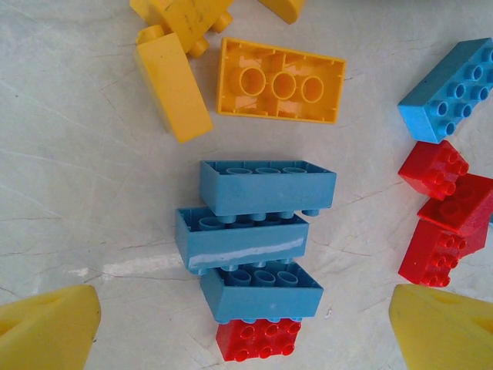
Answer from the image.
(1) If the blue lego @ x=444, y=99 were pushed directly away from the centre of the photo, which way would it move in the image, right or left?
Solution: Right.
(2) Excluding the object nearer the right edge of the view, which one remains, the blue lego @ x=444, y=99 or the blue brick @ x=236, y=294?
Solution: The blue brick.
